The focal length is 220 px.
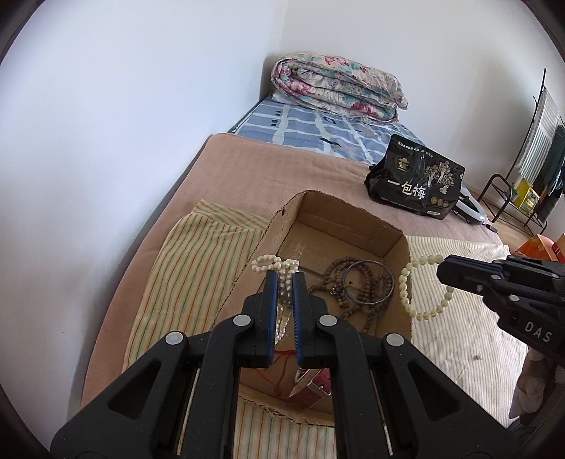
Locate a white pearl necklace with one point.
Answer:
[275,263]

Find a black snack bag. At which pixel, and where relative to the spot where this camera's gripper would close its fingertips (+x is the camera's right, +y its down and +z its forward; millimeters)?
[415,180], offset (288, -128, 277)

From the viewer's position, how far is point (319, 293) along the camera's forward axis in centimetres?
25.5

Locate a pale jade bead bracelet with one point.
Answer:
[420,290]

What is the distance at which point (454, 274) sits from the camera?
11.6cm

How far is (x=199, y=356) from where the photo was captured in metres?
0.064

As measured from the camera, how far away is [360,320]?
23.5 centimetres

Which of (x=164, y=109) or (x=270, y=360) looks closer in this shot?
(x=270, y=360)

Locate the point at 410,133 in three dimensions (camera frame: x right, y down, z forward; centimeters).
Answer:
(85.6, -60.0, 119.8)

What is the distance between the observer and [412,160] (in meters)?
0.390

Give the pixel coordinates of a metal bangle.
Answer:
(369, 281)

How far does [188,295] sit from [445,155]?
216.4 cm

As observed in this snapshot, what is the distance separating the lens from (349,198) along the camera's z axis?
0.430 meters

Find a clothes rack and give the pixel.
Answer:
[530, 155]

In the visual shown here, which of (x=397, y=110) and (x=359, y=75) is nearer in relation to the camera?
(x=359, y=75)

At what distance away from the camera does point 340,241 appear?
12.72 inches

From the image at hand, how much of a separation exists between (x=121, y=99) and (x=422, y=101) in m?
1.864

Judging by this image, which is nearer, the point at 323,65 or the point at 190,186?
the point at 190,186

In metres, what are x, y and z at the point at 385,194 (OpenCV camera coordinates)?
(0.219, -0.062, 0.430)

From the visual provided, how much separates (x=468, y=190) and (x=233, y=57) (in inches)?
93.57

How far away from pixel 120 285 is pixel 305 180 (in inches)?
15.14

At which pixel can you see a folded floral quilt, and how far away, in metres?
(335,88), 0.935 metres

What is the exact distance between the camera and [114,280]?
0.225 meters
